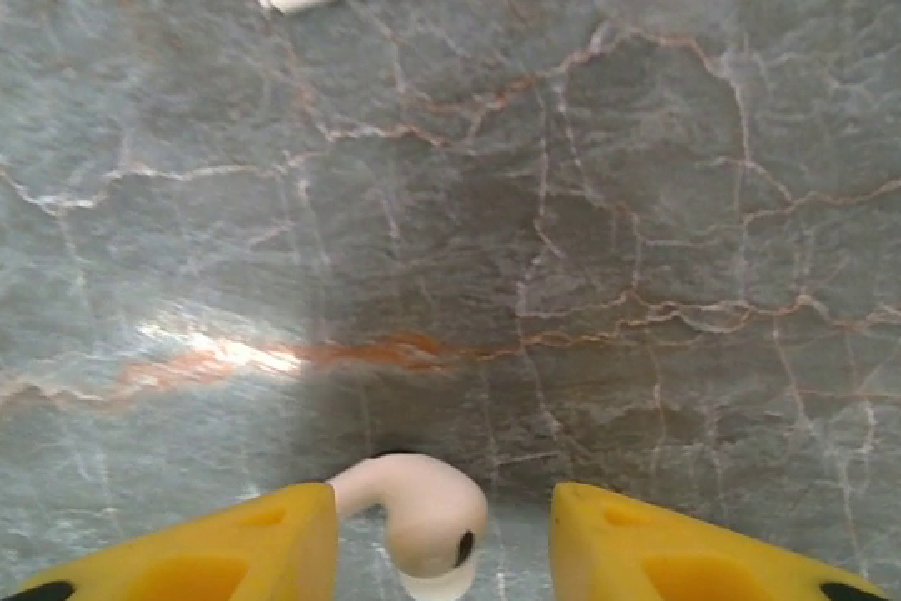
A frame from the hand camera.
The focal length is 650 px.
Can you tell how far the white earbud is from the camera? Use a full sentence.
Looking through the camera, the white earbud is about 9.3 centimeters away.

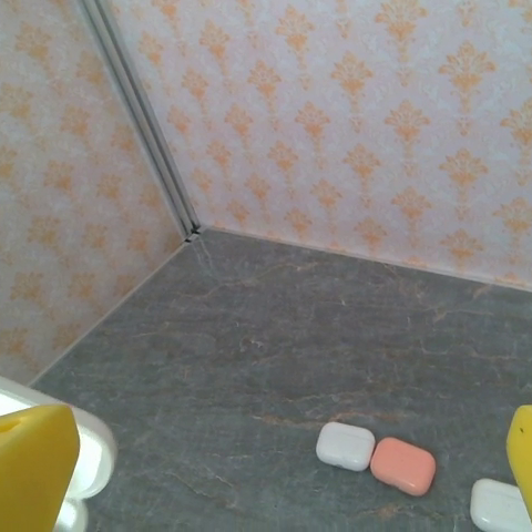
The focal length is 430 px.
Can you tell how far the salmon case seen at (402, 466) is from the camera? Use a full sentence.
Looking through the camera, the salmon case seen at (402, 466) is about 42.2 centimeters away.

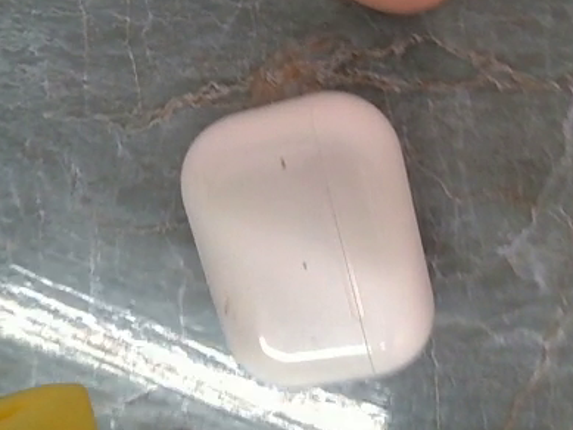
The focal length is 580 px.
Can you tell how far the closed white case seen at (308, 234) is from the camera? Use a full sentence.
Looking through the camera, the closed white case is about 10.9 centimeters away.

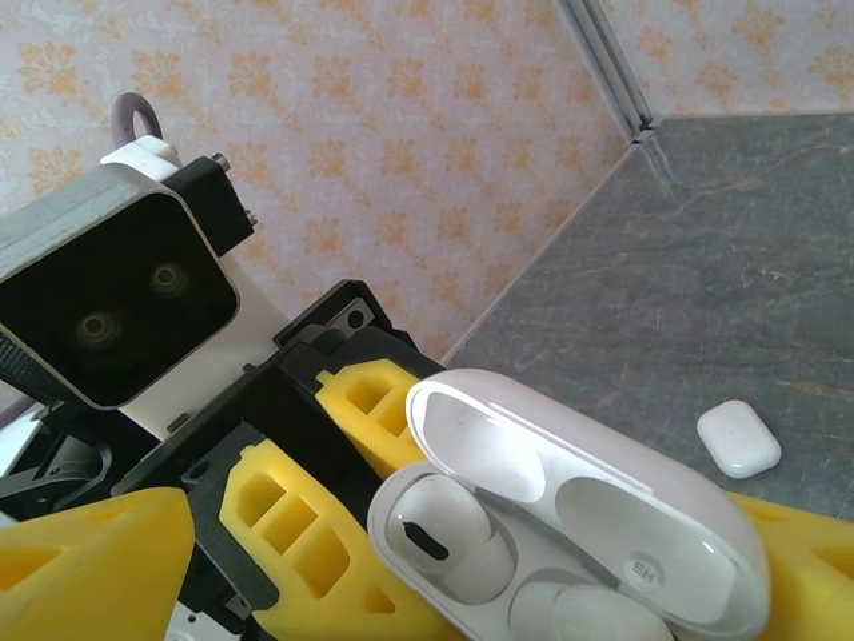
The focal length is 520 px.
Can you tell how far the open case seen at (587, 513) is from the camera? Use a full sentence.
Looking through the camera, the open case seen at (587, 513) is about 7.8 centimeters away.

